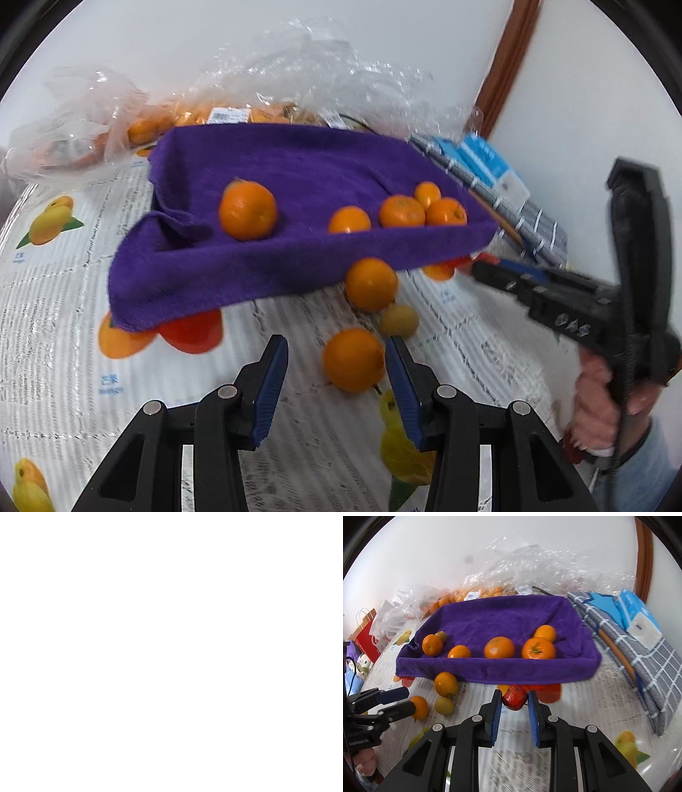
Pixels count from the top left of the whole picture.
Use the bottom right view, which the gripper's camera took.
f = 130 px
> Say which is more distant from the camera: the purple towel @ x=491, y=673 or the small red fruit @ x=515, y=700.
the purple towel
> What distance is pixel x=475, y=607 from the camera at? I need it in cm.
29.7 centimeters
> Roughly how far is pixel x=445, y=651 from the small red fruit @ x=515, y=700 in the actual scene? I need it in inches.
6.8 inches
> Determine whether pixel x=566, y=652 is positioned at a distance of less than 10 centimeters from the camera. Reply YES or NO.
NO
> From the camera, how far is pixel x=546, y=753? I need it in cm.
10.6 centimeters
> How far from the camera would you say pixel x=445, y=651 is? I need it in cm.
21.6 centimeters
